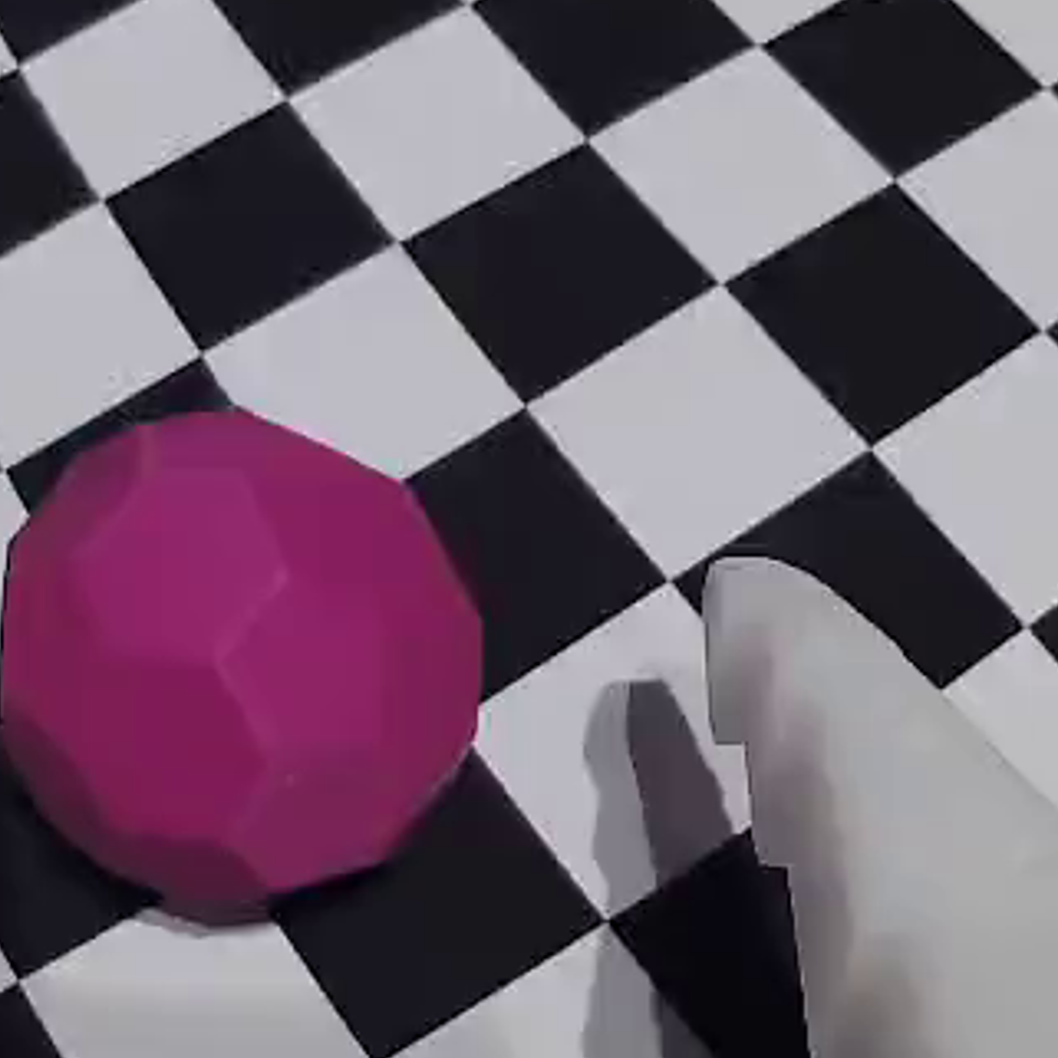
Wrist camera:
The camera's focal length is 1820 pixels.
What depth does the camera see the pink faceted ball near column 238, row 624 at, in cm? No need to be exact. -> 11 cm
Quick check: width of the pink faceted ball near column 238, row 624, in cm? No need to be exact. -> 3 cm
